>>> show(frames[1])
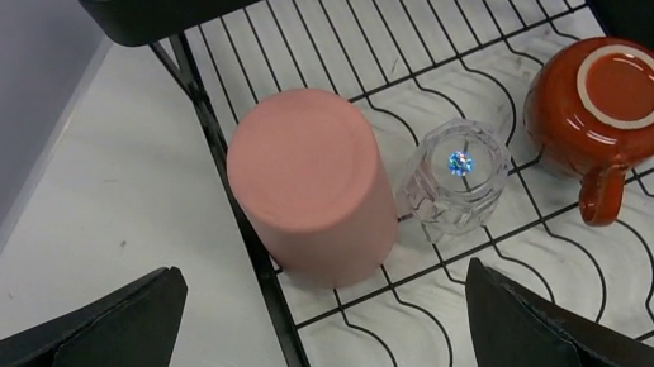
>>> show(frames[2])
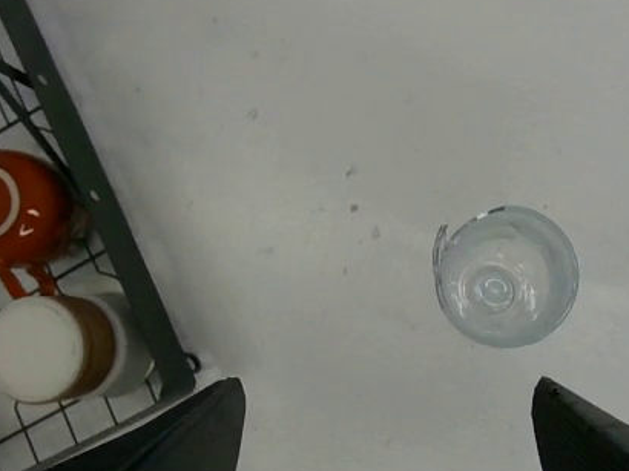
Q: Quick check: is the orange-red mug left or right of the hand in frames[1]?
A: right
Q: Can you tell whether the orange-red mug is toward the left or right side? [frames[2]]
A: left
